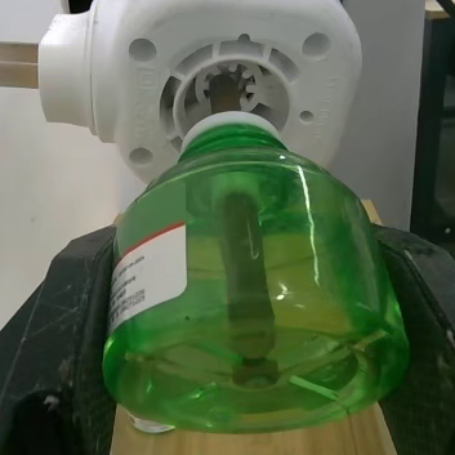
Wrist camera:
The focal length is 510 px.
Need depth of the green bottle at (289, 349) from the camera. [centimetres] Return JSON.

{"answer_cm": 6.4}

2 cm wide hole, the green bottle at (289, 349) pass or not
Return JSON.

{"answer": false}

